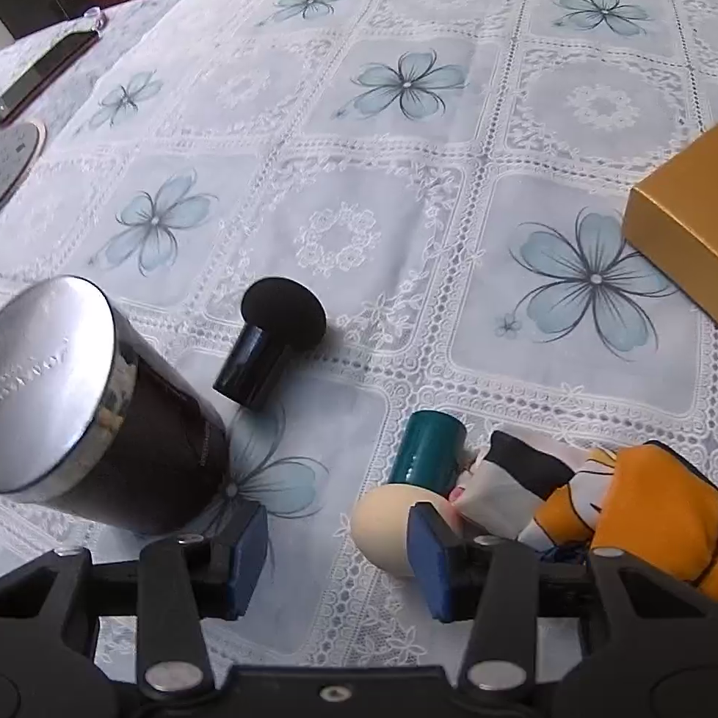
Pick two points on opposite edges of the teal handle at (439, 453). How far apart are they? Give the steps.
Physical size ≈ 2.5 cm
Opposite edges: (398, 443), (462, 459)
Apparent size = sqrt((462 - 398)^2 + (459 - 443)^2) = 66 px
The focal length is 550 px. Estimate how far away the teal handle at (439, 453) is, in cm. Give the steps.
Distance from the camera = focal length * physical size / apparent size = 550 * 2.5 / 66 = 20.8 cm
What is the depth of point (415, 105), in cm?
30.8
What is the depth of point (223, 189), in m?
0.317
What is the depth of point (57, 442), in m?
0.151
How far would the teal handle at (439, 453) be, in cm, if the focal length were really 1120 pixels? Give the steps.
Distance from the camera = focal length * physical size / apparent size = 1120 * 2.5 / 66 = 42.4 cm
